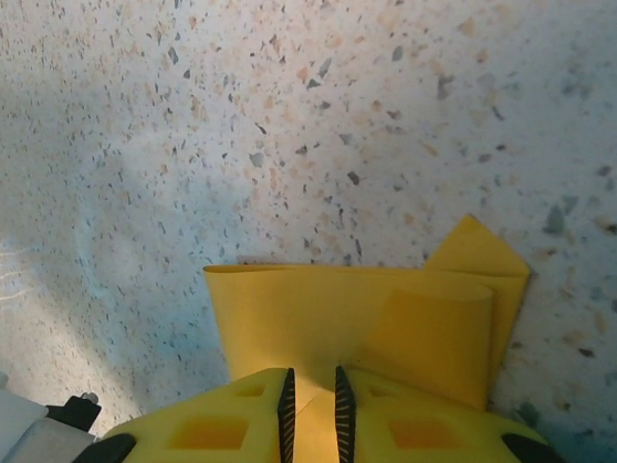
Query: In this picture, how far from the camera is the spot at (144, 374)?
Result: 17.5cm or so.
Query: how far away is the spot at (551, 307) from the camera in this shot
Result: Estimated at 6.2cm.
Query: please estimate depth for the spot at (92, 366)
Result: 22.1cm or so.
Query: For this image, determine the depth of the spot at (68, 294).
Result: Around 22.3cm.
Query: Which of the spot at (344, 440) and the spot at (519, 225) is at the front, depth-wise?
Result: The spot at (519, 225) sits closer.
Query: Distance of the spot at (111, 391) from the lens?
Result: The depth is 20.9cm.
